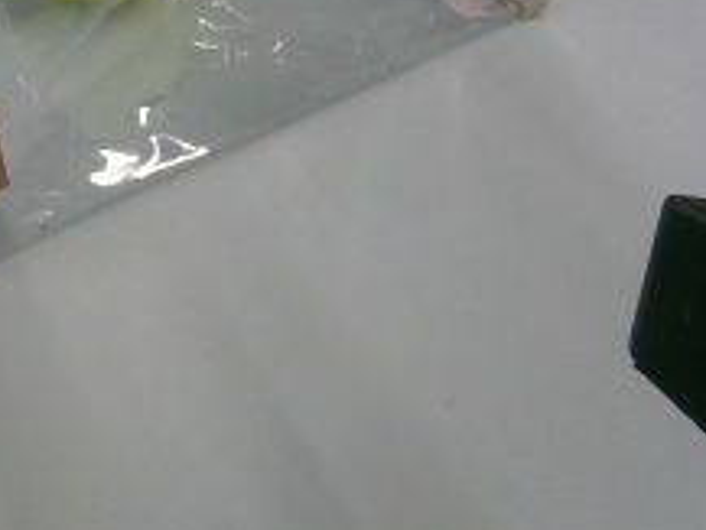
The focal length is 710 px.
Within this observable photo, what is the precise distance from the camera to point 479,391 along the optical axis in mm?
212

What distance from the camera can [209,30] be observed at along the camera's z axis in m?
0.279

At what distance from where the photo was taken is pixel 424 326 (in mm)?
220

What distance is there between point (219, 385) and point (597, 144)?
159mm

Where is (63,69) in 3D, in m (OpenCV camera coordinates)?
(-0.113, -0.076, 0.259)

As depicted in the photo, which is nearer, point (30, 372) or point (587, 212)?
point (30, 372)

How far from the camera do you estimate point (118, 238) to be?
225 mm

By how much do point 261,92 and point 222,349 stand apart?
0.106 meters

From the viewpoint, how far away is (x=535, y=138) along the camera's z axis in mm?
264

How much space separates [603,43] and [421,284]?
13.7cm

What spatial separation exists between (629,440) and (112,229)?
0.543 ft

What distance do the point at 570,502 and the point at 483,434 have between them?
0.027 m

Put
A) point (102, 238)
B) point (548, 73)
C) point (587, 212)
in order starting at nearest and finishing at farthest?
point (102, 238) → point (587, 212) → point (548, 73)

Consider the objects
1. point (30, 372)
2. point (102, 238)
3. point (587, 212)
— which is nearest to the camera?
point (30, 372)

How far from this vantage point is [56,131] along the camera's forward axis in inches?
9.55

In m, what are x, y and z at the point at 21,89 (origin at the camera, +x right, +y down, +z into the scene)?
(-0.126, -0.067, 0.252)

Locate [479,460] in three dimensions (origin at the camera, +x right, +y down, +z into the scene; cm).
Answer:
(3.3, 5.3, 20.1)

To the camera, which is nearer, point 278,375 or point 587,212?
point 278,375

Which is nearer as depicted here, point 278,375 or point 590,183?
point 278,375

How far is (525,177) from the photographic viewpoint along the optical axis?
0.255 m

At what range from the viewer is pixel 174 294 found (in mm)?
216

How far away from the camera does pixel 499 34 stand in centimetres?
29.2
